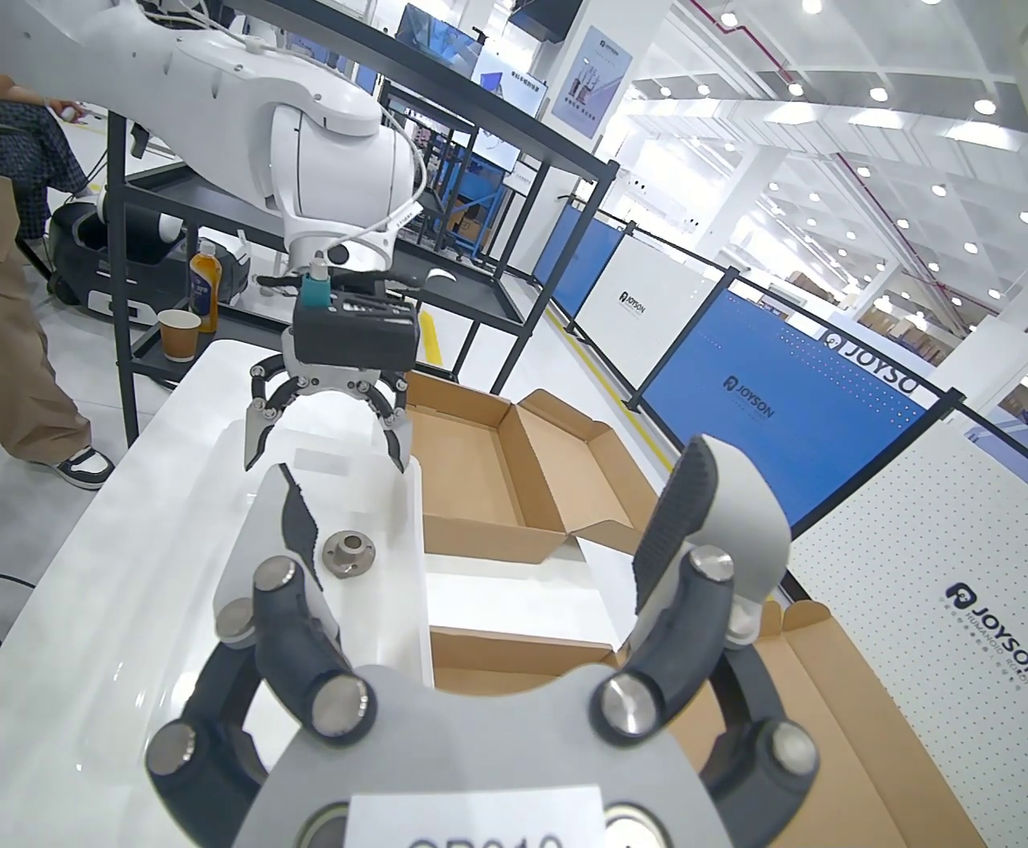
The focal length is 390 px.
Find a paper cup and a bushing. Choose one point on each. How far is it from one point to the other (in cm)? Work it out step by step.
Paper cup: at (180, 332), depth ≈ 69.5 cm
Bushing: at (346, 553), depth ≈ 38.4 cm
Gap across the image ≈ 53.6 cm
Depth gap = 69.5 - 38.4 = 31.1 cm
Total distance = sqrt(gap across the image^2 + depth gap^2) = sqrt(53.6^2 + 31.1^2) = 62.0 cm
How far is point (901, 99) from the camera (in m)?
2.862
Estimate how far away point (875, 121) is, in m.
3.065
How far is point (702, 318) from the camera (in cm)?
242.4
